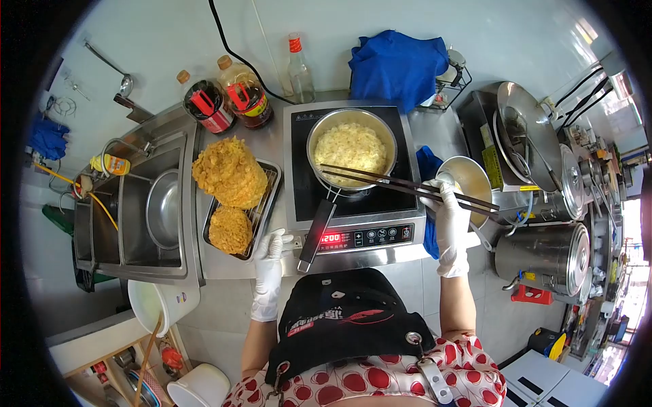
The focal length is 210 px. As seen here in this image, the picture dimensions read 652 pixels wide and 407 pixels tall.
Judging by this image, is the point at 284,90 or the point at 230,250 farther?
the point at 284,90

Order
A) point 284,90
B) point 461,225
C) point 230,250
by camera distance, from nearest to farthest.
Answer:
1. point 461,225
2. point 230,250
3. point 284,90

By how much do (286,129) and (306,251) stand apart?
334 millimetres

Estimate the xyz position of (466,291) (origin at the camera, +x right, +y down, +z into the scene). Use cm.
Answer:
(24.3, 14.8, 32.5)

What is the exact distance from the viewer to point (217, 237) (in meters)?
0.532

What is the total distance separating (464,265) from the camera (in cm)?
32.1

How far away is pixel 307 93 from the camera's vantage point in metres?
0.624

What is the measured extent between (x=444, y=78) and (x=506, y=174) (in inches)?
15.98

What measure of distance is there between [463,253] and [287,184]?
0.419 m

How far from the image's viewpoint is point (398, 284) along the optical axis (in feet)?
4.442

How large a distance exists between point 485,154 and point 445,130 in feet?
0.713

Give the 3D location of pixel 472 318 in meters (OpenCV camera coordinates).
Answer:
(0.271, 0.212, 0.322)

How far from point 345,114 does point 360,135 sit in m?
0.071

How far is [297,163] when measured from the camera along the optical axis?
512 mm

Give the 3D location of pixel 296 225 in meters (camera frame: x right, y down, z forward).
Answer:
(-0.102, 0.026, 0.498)

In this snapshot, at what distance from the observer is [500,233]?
124.8 centimetres

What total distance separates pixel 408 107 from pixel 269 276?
1.987 ft

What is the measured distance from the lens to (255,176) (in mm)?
494

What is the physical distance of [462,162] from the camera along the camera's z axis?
578mm

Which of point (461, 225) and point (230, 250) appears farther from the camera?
point (230, 250)

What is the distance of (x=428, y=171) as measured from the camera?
23.90 inches

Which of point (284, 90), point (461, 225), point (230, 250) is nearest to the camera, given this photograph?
point (461, 225)
